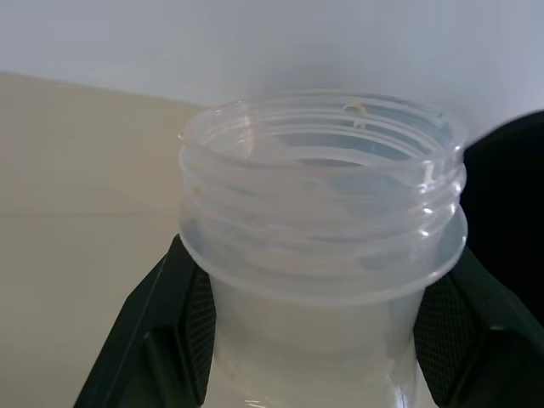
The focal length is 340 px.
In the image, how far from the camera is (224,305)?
0.231 ft

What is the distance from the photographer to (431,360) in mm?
70

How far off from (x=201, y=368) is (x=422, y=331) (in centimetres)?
4.8

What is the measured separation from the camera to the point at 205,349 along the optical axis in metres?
0.070

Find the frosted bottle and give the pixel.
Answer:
(323, 246)

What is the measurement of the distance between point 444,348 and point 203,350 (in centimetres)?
4.9

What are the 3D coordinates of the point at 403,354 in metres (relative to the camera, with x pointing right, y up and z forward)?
(0.030, -0.034, 0.074)

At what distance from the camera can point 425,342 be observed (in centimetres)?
7.1

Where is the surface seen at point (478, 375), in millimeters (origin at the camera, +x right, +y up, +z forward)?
(38, -31, 60)

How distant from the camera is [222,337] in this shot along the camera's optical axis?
78mm

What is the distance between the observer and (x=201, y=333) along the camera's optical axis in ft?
0.222

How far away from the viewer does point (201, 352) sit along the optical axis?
68mm

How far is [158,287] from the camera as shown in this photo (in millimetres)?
63
